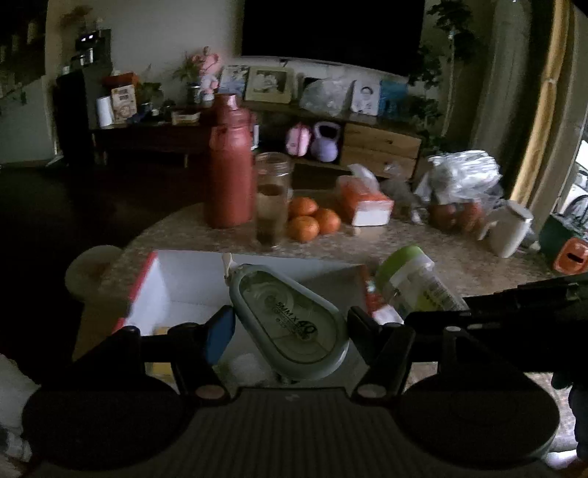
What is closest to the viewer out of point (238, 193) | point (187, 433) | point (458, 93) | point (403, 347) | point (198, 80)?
point (187, 433)

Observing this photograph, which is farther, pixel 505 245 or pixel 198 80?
pixel 198 80

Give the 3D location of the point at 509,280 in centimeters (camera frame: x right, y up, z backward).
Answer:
(52.2, -8.7, -50.1)

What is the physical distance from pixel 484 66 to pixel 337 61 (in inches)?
41.02

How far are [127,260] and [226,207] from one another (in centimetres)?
22.3

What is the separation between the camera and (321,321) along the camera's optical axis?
0.456 ft

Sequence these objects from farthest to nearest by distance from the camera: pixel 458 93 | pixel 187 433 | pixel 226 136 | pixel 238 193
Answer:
pixel 458 93 > pixel 238 193 > pixel 226 136 > pixel 187 433

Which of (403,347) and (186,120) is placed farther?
(186,120)

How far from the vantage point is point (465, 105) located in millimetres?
1421

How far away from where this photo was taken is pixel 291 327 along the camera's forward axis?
13.8 centimetres

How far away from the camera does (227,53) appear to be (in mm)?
1609

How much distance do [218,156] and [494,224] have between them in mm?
676

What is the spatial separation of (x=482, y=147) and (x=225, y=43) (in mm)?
1924

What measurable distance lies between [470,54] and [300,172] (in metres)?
1.458

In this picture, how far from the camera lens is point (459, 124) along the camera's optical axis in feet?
4.938

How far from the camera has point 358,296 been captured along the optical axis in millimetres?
334

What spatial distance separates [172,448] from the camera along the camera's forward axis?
0.129ft

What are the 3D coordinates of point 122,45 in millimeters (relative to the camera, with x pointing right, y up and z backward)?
(-1429, 1692, -1531)

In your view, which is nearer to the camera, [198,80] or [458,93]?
[458,93]

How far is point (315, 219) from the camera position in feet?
1.849

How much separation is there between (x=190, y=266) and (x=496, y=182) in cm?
76.2

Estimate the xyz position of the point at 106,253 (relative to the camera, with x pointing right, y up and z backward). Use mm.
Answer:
(-703, -33, -875)

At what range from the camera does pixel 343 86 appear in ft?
4.879
